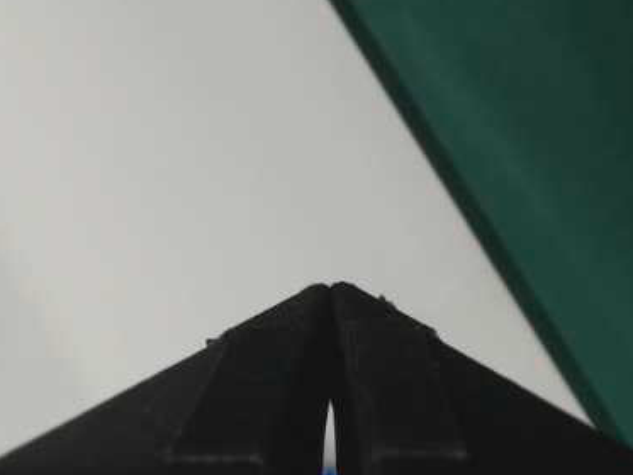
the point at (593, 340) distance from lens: 13 inches
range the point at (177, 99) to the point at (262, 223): 2 inches
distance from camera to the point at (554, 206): 14 inches
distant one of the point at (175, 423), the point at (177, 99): the point at (177, 99)
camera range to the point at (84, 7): 14 inches
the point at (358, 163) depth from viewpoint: 14 inches
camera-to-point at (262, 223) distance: 14 inches
